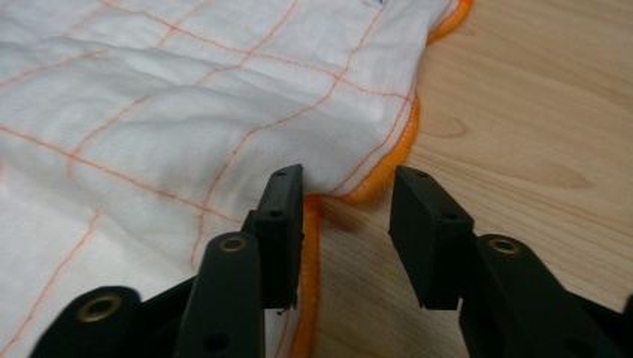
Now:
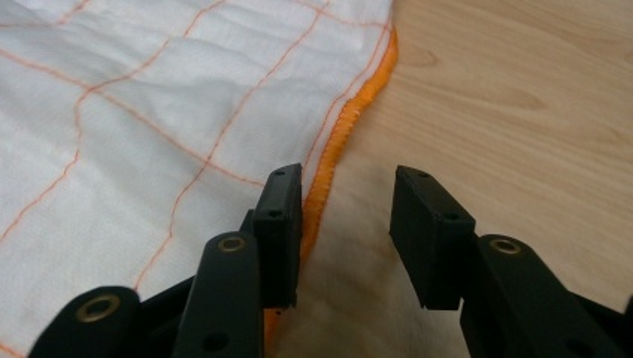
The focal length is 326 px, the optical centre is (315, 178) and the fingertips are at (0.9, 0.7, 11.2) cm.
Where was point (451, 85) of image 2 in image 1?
[482, 160]
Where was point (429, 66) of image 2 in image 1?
[457, 137]
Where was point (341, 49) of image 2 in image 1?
[358, 119]
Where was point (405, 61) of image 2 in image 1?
[429, 131]
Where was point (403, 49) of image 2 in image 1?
[428, 117]
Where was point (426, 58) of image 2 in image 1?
[454, 127]
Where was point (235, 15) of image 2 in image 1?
[248, 77]
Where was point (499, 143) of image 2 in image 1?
[537, 232]
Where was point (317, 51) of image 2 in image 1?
[333, 117]
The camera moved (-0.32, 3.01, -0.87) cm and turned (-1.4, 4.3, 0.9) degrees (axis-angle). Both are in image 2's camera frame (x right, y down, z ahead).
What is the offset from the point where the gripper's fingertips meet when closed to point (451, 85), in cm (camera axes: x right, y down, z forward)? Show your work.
In image 1: (482, 160)
Lens distortion: small
Without the rotation = (482, 160) rotated by (1.4, -4.3, -0.9) degrees = (452, 150)
Parallax in y = 150 − 85 = 65 px
Pixels from centre = 150 − 178 = -28 px
Depth = (focal length × move down − pixels from centre × move ahead) ÷ parallax = (326 × 3.01 − (-28) × (-0.87)) ÷ 65 = (981.26 − 24.36) ÷ 65 = 956.9 ÷ 65 = 14.7 cm
Right of the camera = (x − centre x) × depth ÷ focal length = (451 − 315) × 14.7 ÷ 326 = 6.1 cm
Down from the camera = (y − centre y) × depth ÷ focal length = (85 − 178) × 14.7 ÷ 326 = -4.2 cm
From the fingertips = (right, down, depth) − fingertips = (6.1, -4.2, 14.7) − (0.9, 0.7, 11.2) = (5.2, -4.9, 3.5) cm
Is that point where the fingertips would close? no
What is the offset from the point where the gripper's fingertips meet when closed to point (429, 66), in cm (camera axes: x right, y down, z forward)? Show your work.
In image 1: (457, 137)
Lens distortion: small
Without the rotation = (457, 137) rotated by (1.4, -4.3, -0.9) degrees = (428, 128)
Parallax in y = 128 − 66 = 62 px
Pixels from centre = 128 − 178 = -50 px
Depth = (focal length × move down − pixels from centre × move ahead) ÷ parallax = (326 × 3.01 − (-50) × (-0.87)) ÷ 62 = (981.26 − 43.5) ÷ 62 = 937.76 ÷ 62 = 15.1 cm
Right of the camera = (x − centre x) × depth ÷ focal length = (429 − 315) × 15.1 ÷ 326 = 5.3 cm
Down from the camera = (y − centre y) × depth ÷ focal length = (66 − 178) × 15.1 ÷ 326 = -5.2 cm
From the fingertips = (right, down, depth) − fingertips = (5.3, -5.2, 15.1) − (0.9, 0.7, 11.2) = (4.4, -5.9, 3.9) cm
Is that point where the fingertips would close? no
